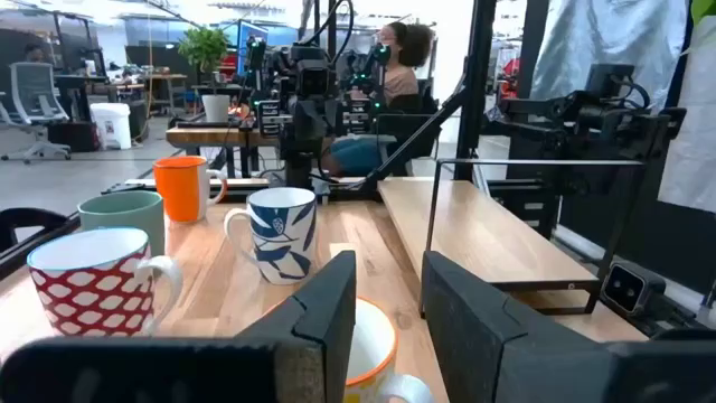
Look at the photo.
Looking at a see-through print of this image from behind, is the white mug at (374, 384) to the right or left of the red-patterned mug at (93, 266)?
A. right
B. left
B

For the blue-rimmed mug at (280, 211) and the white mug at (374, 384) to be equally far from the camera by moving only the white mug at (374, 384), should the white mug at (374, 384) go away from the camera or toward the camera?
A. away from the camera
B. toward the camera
A

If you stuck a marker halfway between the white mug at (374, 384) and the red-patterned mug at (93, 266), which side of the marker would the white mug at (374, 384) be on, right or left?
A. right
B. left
A

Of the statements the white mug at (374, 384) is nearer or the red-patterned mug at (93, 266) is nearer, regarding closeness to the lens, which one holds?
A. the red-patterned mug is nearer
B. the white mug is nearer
B

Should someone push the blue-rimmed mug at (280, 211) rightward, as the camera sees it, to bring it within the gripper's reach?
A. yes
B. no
A

